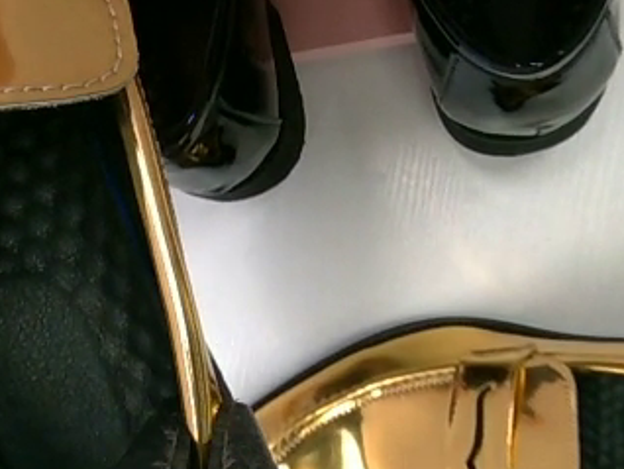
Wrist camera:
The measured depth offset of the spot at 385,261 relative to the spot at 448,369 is 5.8 cm.
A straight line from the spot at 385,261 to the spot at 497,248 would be 5.5 cm long.
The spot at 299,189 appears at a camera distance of 41.1 cm.
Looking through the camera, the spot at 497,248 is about 39.1 cm away.
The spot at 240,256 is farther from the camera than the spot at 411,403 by 7.5 cm.
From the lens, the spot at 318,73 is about 41.2 cm away.
